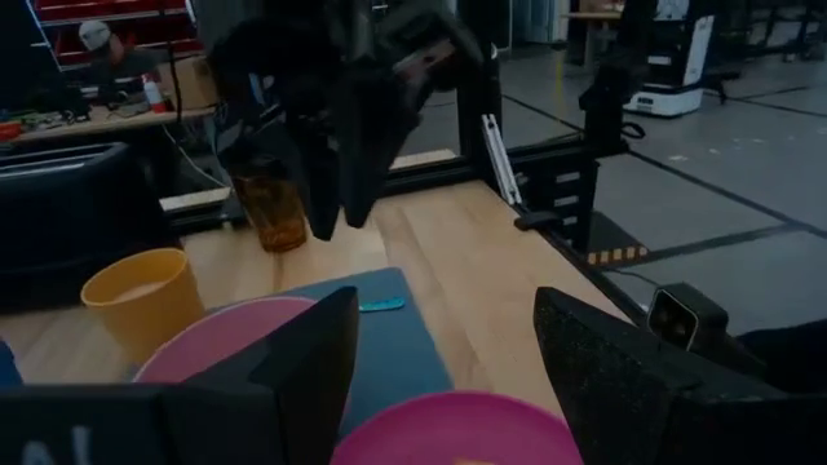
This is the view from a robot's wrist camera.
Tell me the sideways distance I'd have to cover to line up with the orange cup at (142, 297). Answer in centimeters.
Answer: left by 22.2 centimeters
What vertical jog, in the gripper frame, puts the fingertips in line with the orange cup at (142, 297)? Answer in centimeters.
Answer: down by 9.8 centimeters
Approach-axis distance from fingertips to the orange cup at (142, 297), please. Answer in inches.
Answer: 7.4 inches
